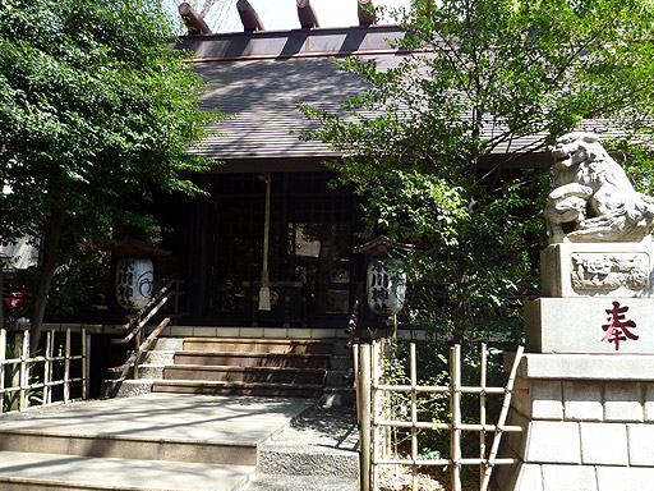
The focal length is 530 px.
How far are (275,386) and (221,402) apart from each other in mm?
797

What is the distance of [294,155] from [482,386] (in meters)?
5.21

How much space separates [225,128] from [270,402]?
535 cm

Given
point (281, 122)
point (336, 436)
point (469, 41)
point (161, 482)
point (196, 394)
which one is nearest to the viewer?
point (161, 482)

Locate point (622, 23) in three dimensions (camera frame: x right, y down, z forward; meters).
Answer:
(2.97, -2.23, 5.37)

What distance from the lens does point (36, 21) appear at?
6.32 meters

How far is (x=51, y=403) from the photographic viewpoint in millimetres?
6397

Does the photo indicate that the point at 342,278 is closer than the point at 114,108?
No

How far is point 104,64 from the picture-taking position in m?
6.70

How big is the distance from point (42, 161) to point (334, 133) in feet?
10.8

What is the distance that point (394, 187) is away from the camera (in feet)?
17.8

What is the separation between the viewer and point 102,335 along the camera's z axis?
9020 millimetres

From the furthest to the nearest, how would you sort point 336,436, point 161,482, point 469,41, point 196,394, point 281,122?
1. point 281,122
2. point 196,394
3. point 469,41
4. point 336,436
5. point 161,482

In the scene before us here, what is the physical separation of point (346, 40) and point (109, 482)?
1149 centimetres

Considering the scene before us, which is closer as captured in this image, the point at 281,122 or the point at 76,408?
the point at 76,408

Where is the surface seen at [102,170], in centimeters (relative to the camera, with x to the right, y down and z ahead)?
(-281, -93, 664)

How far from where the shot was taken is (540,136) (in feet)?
26.9

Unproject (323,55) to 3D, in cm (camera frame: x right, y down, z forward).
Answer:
(-8, -458, 1288)

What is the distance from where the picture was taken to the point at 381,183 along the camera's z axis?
6367 millimetres

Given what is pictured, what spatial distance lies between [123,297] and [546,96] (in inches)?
245

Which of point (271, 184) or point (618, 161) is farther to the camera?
point (271, 184)

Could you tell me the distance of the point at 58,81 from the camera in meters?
5.94

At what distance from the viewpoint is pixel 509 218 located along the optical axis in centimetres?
568
